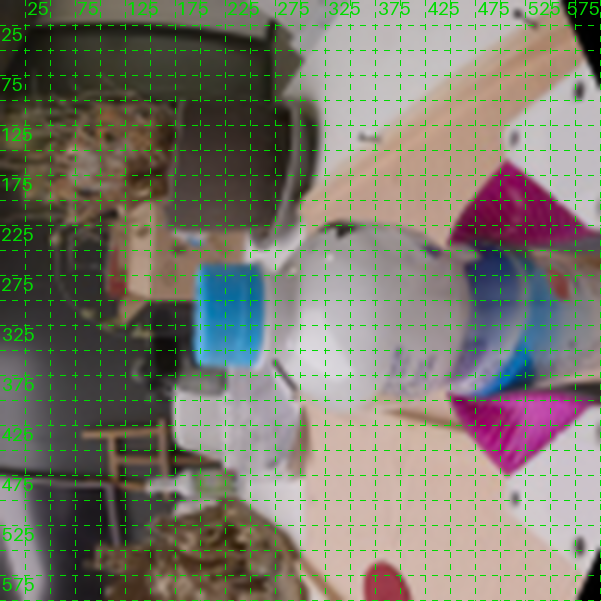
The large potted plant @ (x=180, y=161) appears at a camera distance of 1.7ft.
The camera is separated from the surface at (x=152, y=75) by 9.7ft.
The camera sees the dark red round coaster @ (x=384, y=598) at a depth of 1.0ft.
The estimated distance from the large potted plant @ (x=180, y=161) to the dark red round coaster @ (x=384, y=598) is 1.9ft.
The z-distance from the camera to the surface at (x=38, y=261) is 7.3ft.
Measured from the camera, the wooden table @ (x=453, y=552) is 0.8ft away.
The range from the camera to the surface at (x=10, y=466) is 6.3ft.
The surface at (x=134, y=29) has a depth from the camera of 9.7ft.
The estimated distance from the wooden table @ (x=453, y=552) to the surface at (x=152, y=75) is 12.4ft.
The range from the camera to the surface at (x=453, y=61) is 0.9ft.
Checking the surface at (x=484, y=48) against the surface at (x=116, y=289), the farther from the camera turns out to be the surface at (x=116, y=289).
